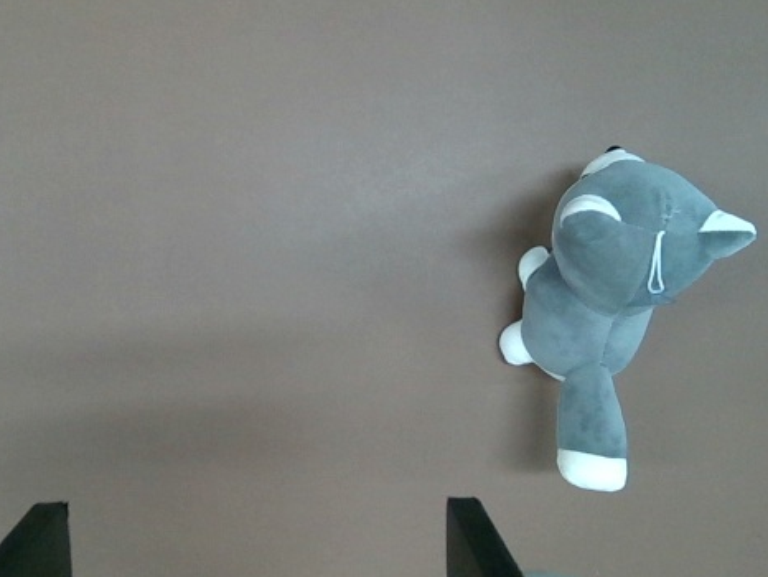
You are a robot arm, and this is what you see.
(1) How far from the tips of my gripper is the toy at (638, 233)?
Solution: I estimate 39.6cm.
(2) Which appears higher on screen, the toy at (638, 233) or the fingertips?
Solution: In the image, the toy at (638, 233) appears higher than the fingertips.
